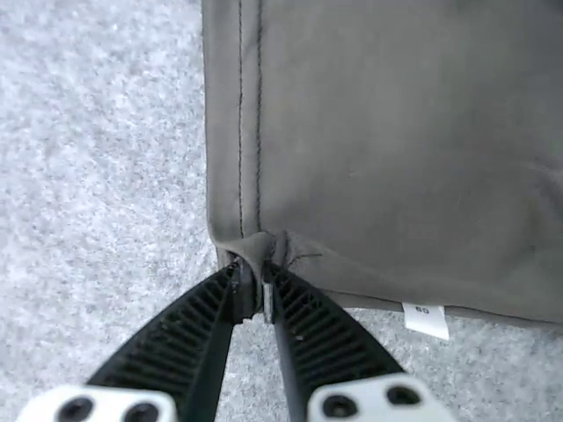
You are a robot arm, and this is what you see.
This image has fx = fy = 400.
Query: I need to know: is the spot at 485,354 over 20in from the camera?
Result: No.
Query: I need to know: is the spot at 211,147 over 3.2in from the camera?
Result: Yes.
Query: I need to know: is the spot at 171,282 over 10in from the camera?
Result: No.
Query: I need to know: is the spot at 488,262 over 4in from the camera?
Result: Yes.
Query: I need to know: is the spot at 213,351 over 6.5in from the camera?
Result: No.
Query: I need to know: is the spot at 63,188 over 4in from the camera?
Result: Yes.
